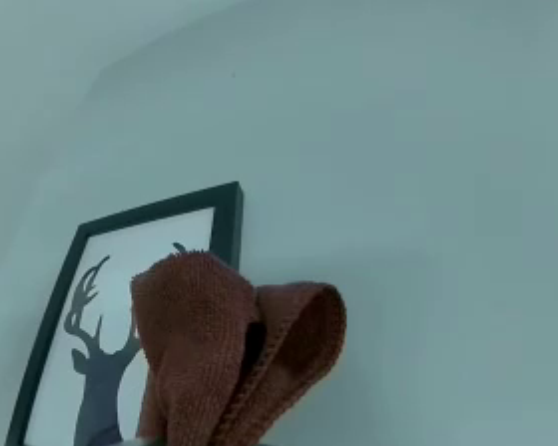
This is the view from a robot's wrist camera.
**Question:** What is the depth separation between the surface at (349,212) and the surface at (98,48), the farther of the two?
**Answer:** The surface at (98,48) is 481 mm farther back.

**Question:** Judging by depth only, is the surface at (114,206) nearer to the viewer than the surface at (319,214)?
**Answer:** No

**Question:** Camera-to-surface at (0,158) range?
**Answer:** That's 790 mm.

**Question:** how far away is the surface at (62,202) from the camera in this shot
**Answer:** 284 mm.

